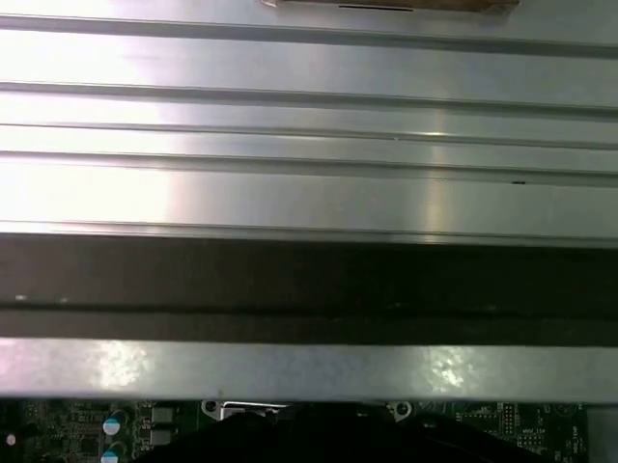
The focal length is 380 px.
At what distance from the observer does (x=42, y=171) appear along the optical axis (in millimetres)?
215

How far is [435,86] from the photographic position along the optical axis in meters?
0.23

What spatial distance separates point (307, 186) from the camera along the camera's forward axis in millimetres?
221

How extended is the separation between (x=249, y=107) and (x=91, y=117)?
9.1 cm

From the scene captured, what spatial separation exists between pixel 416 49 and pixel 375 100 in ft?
0.13

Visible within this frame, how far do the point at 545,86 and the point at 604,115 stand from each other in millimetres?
40

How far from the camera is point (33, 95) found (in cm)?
21.8

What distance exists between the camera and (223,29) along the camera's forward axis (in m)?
0.22

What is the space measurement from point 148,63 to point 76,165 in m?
0.07

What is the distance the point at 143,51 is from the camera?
0.22m

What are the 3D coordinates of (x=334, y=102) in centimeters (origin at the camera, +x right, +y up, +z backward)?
(1.6, 7.8, -22.4)

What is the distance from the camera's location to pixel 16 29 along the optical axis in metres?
0.22

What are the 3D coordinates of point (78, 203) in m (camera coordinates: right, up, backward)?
(-0.128, 0.018, -0.213)

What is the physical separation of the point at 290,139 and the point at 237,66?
0.05 metres

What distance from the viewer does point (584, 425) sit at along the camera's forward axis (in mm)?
193

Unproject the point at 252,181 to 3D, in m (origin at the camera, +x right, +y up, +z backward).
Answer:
(-0.031, 0.031, -0.219)

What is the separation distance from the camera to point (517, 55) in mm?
229

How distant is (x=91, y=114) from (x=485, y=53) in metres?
0.23
